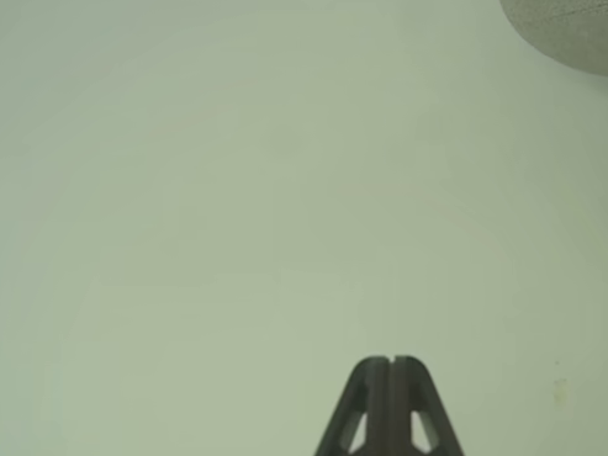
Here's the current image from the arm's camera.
Looking at point <234, 438> and point <500, 120>, the camera sits closer to point <500, 120>.
Of the pair point <327, 3> and point <117, 380>, the one farther out is point <117, 380>.
The estimated depth of point <343, 187> from the camera is 61.8 centimeters.
